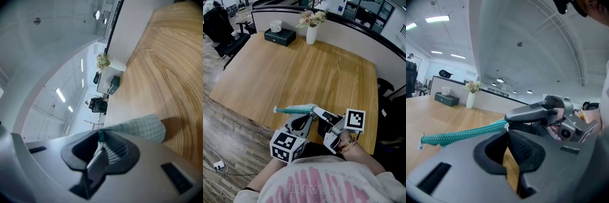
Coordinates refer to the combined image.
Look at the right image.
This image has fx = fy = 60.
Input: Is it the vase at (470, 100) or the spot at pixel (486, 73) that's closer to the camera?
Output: The vase at (470, 100)
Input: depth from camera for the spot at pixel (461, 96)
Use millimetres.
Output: 591 millimetres
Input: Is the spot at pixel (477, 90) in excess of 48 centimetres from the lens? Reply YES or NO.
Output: YES
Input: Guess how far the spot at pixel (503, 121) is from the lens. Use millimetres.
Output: 112 millimetres
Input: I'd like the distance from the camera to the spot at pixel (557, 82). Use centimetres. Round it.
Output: 356 centimetres
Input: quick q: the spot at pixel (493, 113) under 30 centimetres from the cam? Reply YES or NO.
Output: NO
